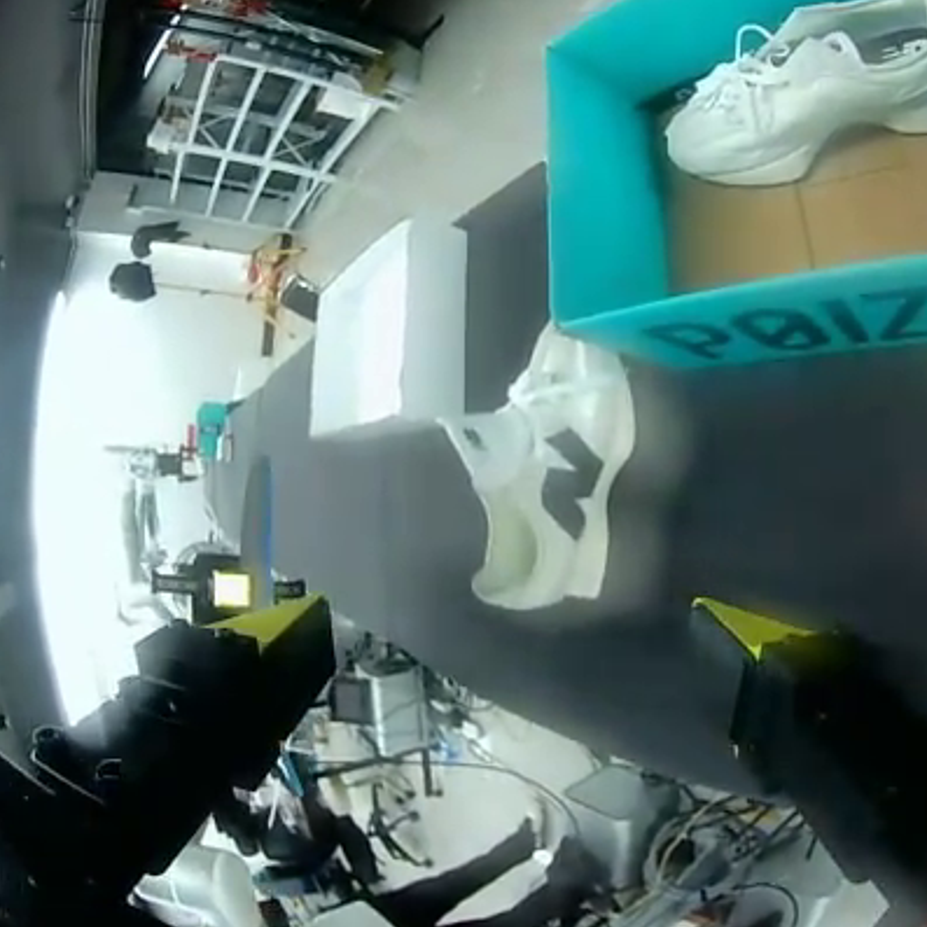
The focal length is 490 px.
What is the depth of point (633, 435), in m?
0.455
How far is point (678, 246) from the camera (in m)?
0.416
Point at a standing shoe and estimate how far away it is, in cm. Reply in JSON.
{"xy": [545, 470], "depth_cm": 43.1}
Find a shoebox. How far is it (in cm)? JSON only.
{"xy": [883, 309], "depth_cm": 21.1}
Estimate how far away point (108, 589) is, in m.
2.857
